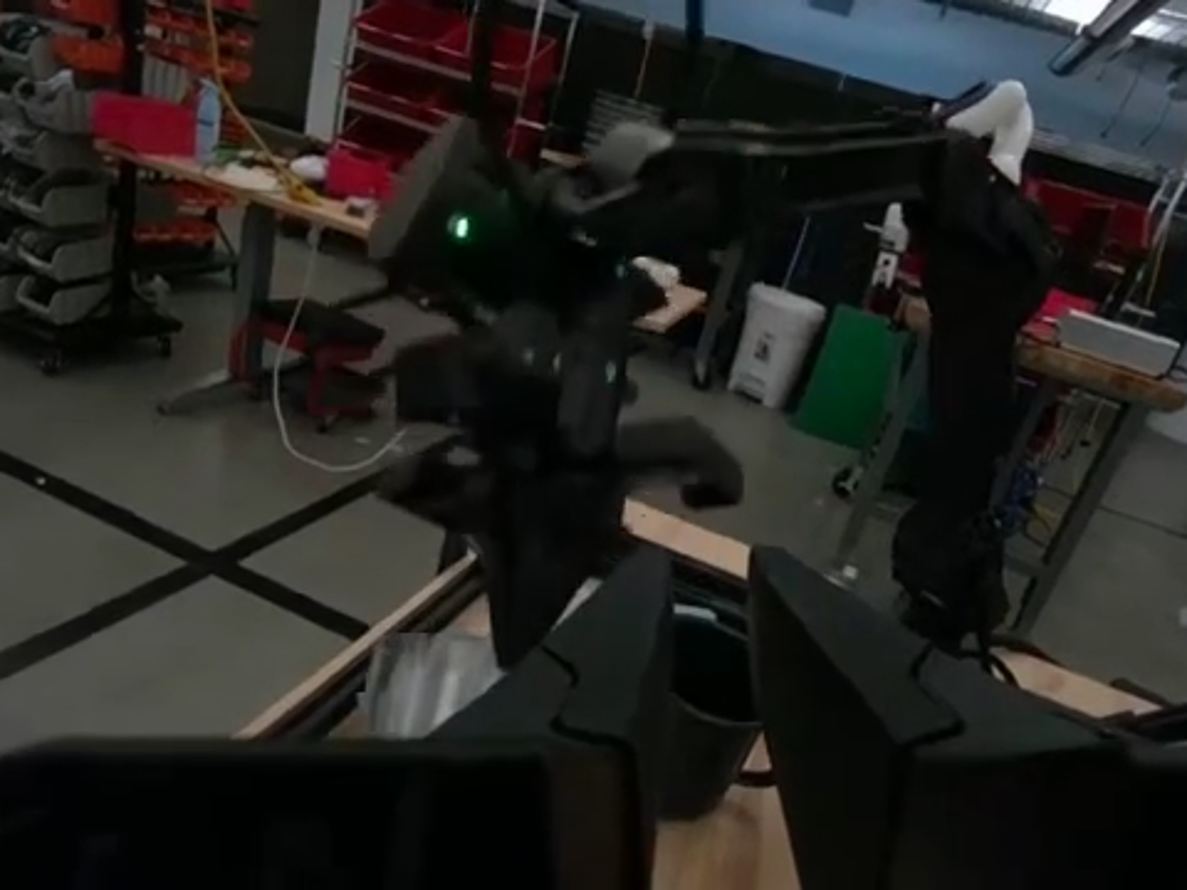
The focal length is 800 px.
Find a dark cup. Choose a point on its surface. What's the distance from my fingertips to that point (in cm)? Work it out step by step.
Where the fingertips would meet: pixel (724, 592), depth ≈ 11.0 cm
Dark cup: pixel (713, 728), depth ≈ 46.3 cm
Ahead = object depth - fingertip depth = 46.3 - 11.0 = 35.3 cm
Right of the fingertips ≈ 2.6 cm
Down from the fingertips ≈ 14.0 cm
Straight-line distance = √(ahead² + right² + down²) = √(35.3² + 2.6² + 14.0²) = 38.1 cm
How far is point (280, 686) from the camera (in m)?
1.693
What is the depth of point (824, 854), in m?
0.078
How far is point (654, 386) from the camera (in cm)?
443.7
